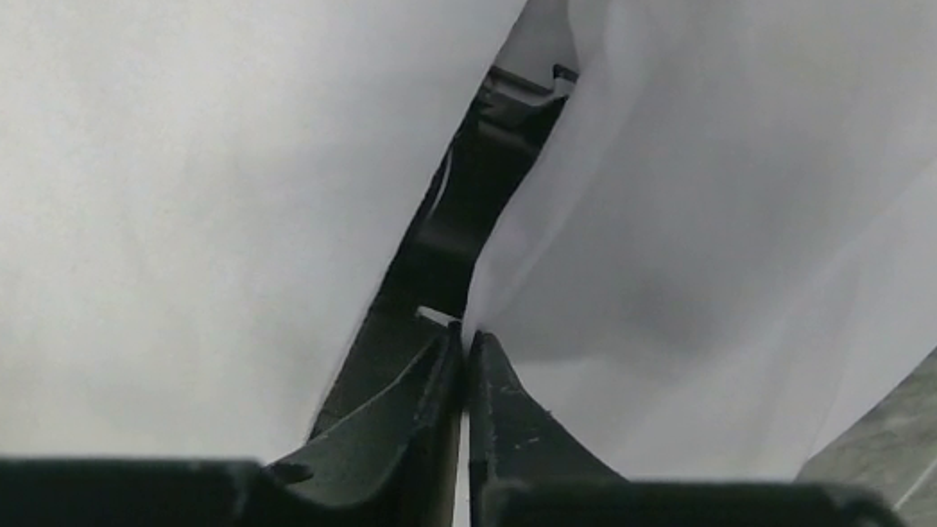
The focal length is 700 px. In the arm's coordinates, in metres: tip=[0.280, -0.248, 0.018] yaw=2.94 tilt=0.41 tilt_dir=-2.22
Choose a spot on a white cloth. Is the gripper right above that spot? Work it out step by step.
White cloth: at (194, 97)
Going straight down, the gripper lands at: (461, 327)
Offset right in the picture ≈ -0.046 m
Offset up in the picture ≈ 0.054 m
Picture right, in the arm's axes = (cos(yaw), sin(yaw)) = (cos(2.94), sin(2.94)) = (-0.980, 0.200)
Picture up, in the arm's axes = (-sin(yaw), cos(yaw)) = (-0.200, -0.980)
Move = offset right × picture right + offset up × picture up = -0.046 × (-0.980, 0.200) + 0.054 × (-0.200, -0.980) = (0.034, -0.062) m
Goal = tip + move = (0.280, -0.248) + (0.034, -0.062) = (0.314, -0.310) m
Distance to move = √(0.034² + (-0.062)²) = 0.071 m
Lined up (within 0.02 m)? 0.071 ≥ 0.02, so no
